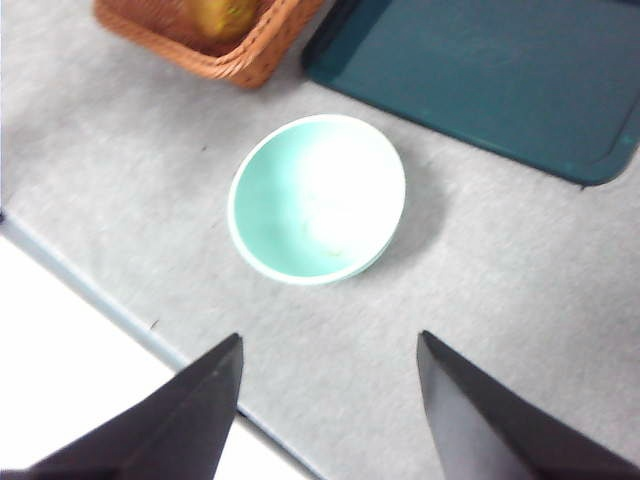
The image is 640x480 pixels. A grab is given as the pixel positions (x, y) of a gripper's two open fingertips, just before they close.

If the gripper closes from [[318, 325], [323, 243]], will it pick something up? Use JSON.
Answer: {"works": true}

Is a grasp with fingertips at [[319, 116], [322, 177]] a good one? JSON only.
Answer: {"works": true}

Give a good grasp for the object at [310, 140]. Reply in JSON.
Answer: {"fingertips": [[365, 190], [424, 181]]}

